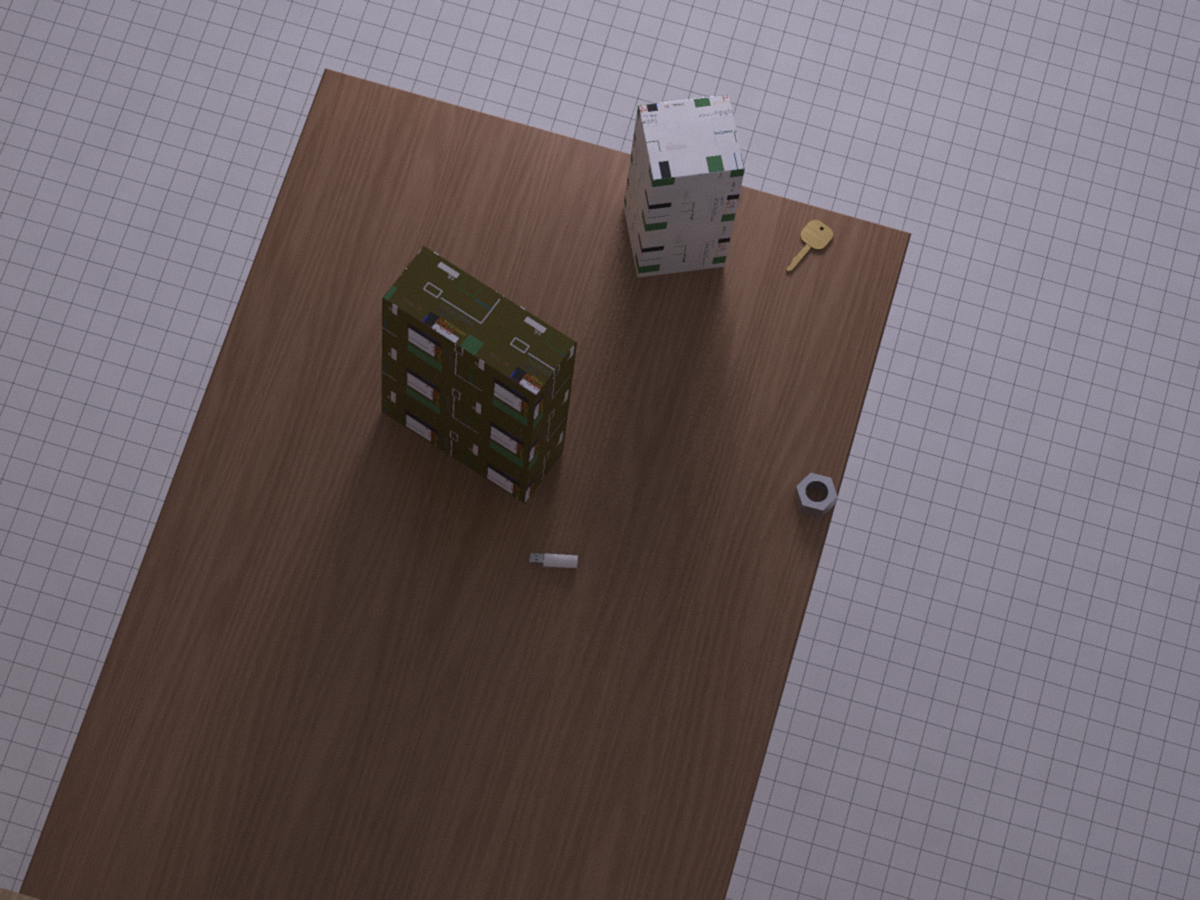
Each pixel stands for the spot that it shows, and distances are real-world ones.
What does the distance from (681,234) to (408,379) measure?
0.942 ft

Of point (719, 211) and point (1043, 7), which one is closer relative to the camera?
point (719, 211)

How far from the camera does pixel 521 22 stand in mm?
3947

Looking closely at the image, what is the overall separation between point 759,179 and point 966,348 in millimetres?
310

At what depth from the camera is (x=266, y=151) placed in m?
3.857

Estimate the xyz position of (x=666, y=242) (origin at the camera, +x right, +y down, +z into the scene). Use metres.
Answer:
(0.059, -0.183, 2.992)

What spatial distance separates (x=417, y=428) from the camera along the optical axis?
9.707ft

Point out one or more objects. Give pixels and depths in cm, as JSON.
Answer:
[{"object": "box", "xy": [683, 185], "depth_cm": 289.8}]

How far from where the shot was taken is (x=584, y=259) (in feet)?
10.012

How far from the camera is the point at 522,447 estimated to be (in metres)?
2.851

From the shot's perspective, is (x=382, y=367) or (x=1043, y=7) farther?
(x=1043, y=7)

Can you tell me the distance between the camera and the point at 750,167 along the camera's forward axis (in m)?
3.888

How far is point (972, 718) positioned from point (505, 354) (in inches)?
41.74

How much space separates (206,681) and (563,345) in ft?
1.398

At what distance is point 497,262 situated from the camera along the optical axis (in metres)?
3.045

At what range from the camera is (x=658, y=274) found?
10.001ft

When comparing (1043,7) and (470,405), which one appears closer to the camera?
(470,405)

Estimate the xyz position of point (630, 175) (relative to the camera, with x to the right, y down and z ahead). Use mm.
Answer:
(27, -244, 3007)
